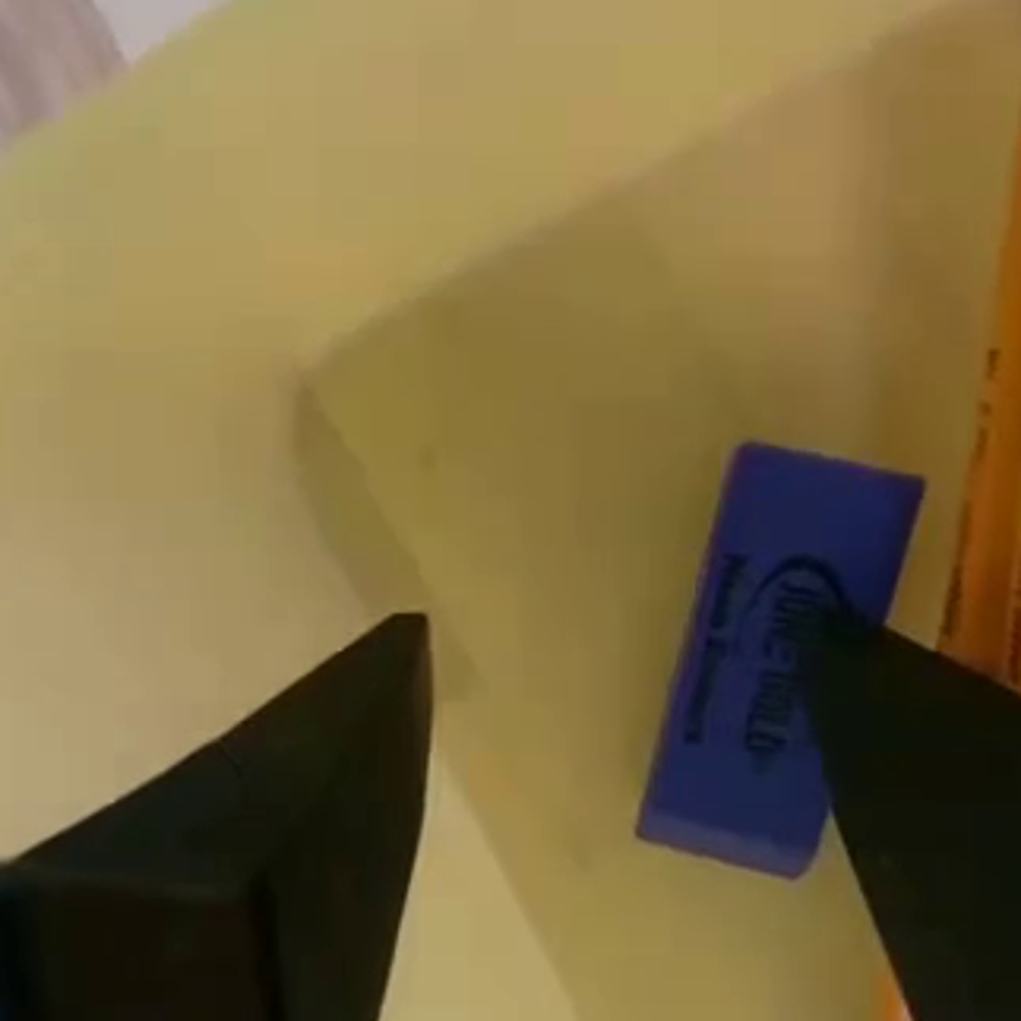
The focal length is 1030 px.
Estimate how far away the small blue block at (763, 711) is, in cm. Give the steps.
True span: about 4.3 cm
Endpoints: (724, 860), (830, 460)
Apparent span = sqrt((830 - 724)^2 + (860 - 460)^2) = 414 px
Depth = focal length * true span / apparent span = 1030 * 4.3 / 414 = 10.7 cm
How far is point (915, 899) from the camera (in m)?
0.082
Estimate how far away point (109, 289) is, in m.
0.117
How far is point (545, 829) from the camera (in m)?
0.121
